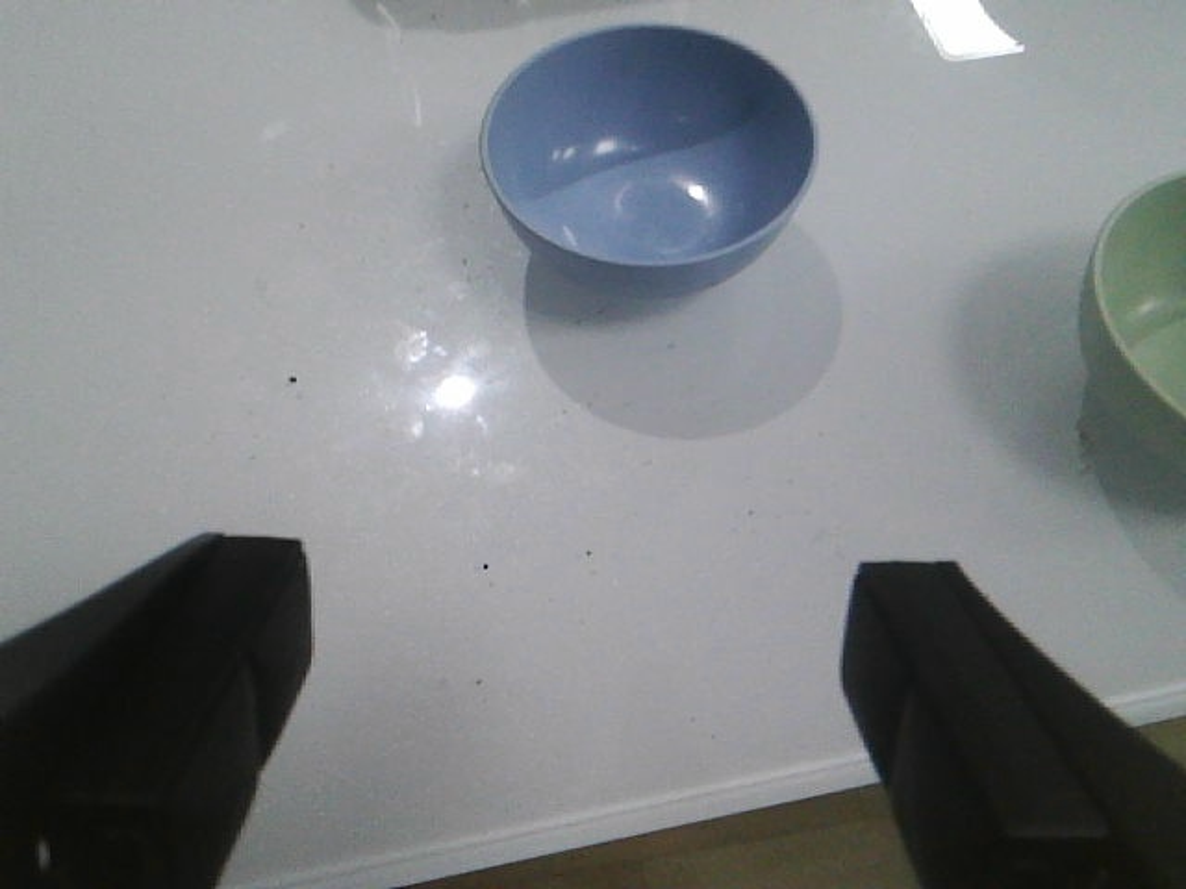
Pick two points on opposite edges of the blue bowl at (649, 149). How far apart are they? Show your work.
True size ≈ 13.1 cm
Edges: (483, 138), (807, 176)
Size in pixels = √((807 − 483)² + (176 − 138)²) = 326 px
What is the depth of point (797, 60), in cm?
46.6
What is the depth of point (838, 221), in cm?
41.2
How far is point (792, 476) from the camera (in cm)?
34.9
